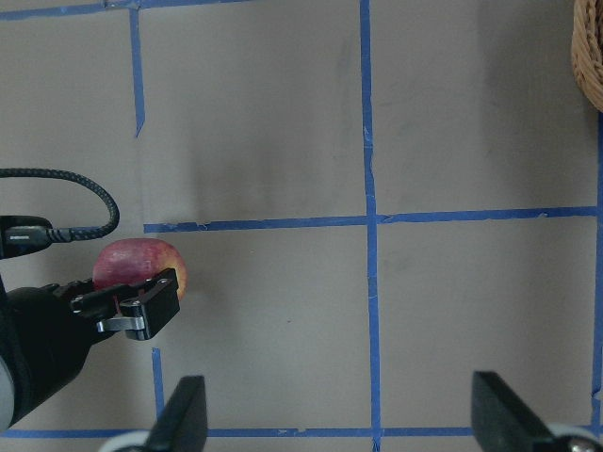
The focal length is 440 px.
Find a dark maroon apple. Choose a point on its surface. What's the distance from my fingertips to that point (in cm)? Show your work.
Where the fingertips would meet: pixel (336, 386), depth ≈ 16.0 cm
Dark maroon apple: pixel (128, 261), depth ≈ 38.5 cm
Ahead = object depth - fingertip depth = 38.5 - 16.0 = 22.5 cm
Right of the fingertips ≈ -16.9 cm
Down from the fingertips ≈ -2.6 cm
Distance = √(ahead² + right² + down²) = √(22.5² + (-16.9)² + (-2.6)²) = 28.3 cm
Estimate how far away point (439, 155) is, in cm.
45.5
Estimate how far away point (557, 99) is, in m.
0.44
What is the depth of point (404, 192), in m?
0.46
